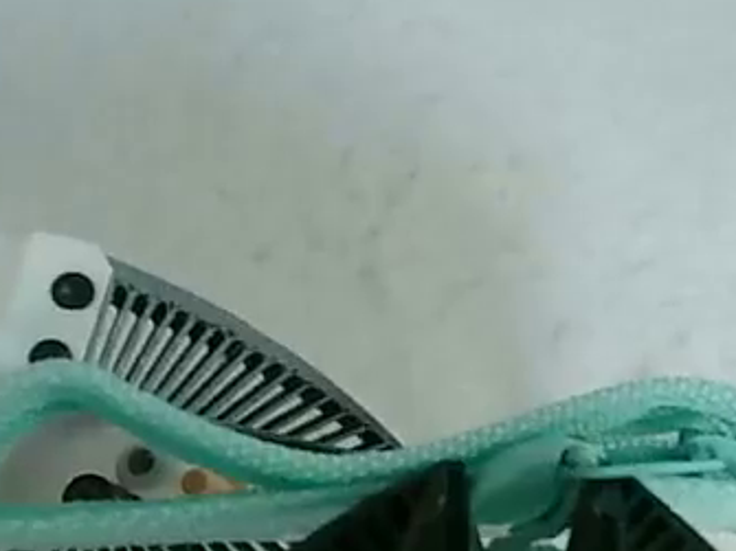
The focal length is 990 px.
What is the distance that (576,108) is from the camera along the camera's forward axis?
325 millimetres

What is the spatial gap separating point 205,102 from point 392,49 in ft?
0.199

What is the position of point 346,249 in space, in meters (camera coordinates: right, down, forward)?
(-0.007, -0.008, 0.313)

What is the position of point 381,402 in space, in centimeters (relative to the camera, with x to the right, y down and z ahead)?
(0.4, 3.9, 30.3)

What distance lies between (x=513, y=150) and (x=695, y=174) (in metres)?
0.062

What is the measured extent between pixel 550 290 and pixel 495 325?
2.1 cm

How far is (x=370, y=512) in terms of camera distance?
0.399ft

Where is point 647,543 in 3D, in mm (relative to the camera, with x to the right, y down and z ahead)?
(33, 32, 112)

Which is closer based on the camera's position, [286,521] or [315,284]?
[286,521]

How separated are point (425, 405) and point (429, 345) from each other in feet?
0.061

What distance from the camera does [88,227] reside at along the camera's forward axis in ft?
1.023

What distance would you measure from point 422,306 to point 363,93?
71mm

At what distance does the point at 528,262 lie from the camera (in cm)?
31.4

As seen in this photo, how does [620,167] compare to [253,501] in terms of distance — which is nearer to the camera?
[253,501]

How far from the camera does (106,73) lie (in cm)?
32.1

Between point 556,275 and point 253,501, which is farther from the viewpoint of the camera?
point 556,275

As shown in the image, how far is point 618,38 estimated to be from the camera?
331 mm

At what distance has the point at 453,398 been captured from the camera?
0.304 metres

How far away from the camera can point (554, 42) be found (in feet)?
1.080

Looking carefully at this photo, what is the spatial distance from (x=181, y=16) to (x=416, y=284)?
0.110 meters

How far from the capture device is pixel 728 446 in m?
0.148
